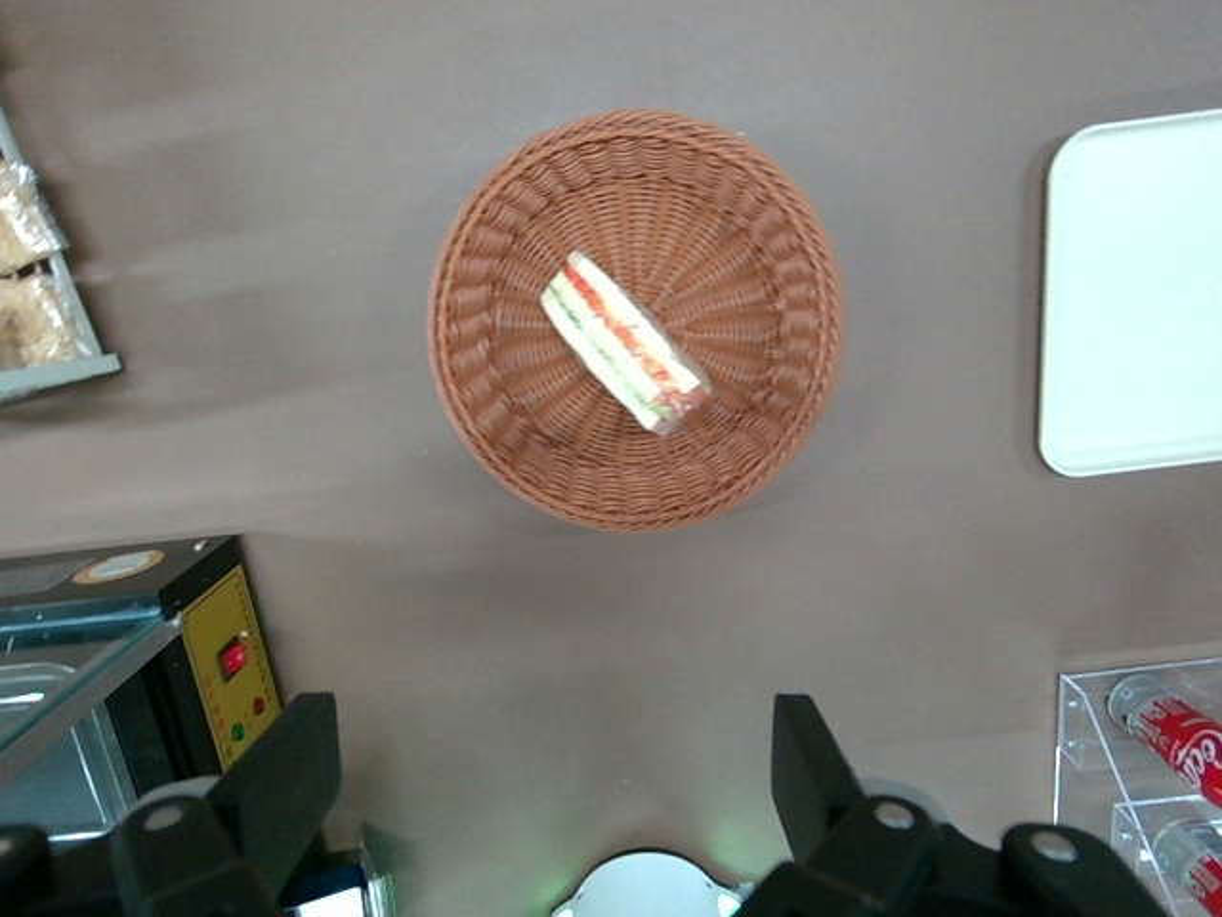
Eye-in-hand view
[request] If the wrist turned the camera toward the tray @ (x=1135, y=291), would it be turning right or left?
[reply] right
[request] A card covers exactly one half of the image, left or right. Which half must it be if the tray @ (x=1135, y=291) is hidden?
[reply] right
